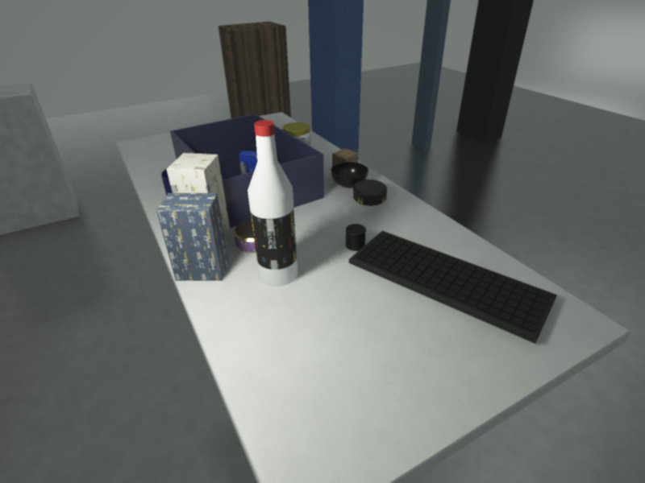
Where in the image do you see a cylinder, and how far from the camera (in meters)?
(355, 237), 0.864 meters

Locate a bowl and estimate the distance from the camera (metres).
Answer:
(348, 171), 1.163 metres

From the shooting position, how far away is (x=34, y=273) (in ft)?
7.539

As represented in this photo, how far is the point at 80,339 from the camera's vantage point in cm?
189.4

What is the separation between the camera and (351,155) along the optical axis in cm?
117.3

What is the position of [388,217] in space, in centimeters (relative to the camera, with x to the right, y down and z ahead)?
(15.5, -5.6, 99.4)

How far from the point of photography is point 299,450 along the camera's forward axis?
0.531 metres

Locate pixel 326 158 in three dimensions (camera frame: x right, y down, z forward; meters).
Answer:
(0.011, -0.253, 1.285)

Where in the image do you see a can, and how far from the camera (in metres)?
[370, 192], 1.025 metres

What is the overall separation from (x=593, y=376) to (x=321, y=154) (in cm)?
149.0

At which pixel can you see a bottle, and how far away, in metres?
[272, 212], 0.704 metres

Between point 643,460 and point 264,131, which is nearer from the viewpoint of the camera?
point 264,131

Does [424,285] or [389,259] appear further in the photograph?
[389,259]

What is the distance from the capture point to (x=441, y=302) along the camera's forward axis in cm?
74.6

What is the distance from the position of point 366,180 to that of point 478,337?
52.5cm

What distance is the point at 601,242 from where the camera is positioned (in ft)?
8.064

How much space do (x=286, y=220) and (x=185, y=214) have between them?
0.176 meters

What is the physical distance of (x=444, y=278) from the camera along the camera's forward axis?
0.780 metres

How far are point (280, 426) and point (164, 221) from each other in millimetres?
398

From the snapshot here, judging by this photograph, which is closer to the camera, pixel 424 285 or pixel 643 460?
pixel 424 285

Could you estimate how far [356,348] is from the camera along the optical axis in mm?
667
